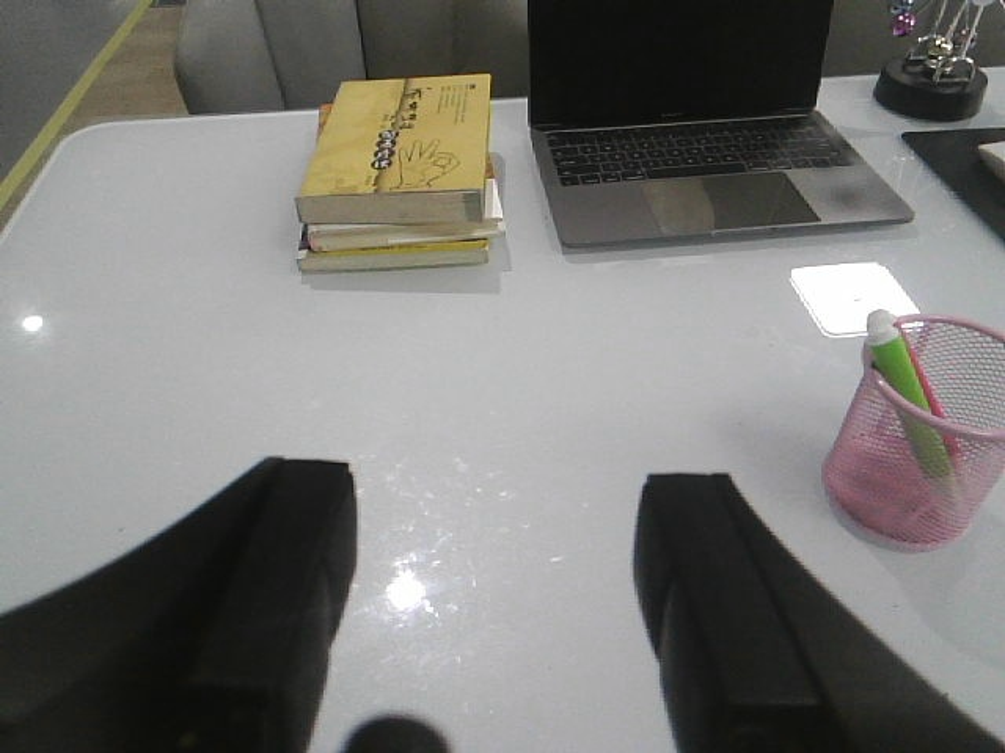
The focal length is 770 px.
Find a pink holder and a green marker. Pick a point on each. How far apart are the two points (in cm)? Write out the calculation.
Pink holder: pixel (919, 509), depth ≈ 40.5 cm
Green marker: pixel (891, 356), depth ≈ 37.7 cm
Offset in the image plane ≈ 8.5 cm
Depth offset = 40.5 - 37.7 = 2.8 cm
Distance = sqrt(offset in the image plane^2 + depth offset^2) = sqrt(8.5^2 + 2.8^2) = 8.9 cm
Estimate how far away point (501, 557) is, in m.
0.422
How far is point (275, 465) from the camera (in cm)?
11.3
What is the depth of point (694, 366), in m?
0.534
